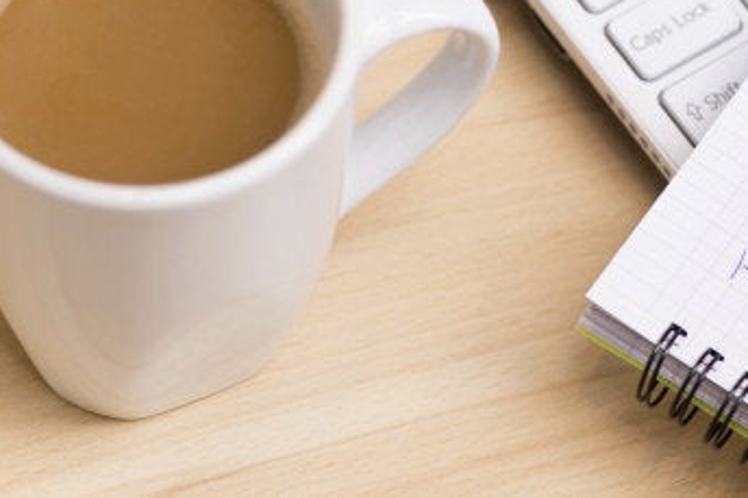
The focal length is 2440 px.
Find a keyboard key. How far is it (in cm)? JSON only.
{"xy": [672, 27], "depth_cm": 52.2}
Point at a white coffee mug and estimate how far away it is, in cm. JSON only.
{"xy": [227, 227], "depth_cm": 42.5}
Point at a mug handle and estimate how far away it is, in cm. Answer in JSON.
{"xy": [433, 79], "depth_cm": 48.3}
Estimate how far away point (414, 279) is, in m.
0.510
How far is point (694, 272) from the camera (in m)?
0.494
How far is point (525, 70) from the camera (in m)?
0.536
